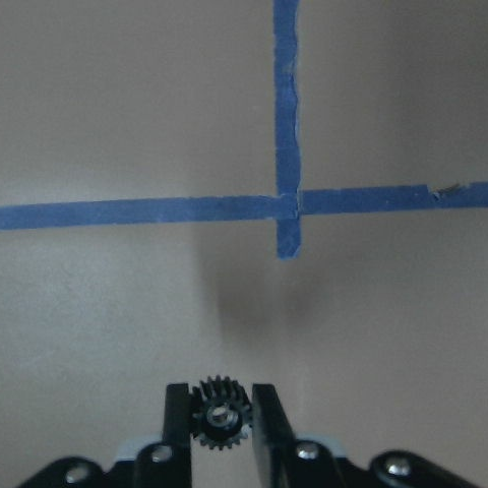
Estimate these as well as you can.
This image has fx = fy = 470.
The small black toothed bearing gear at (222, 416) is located 0.3cm from the end effector's fingertips.
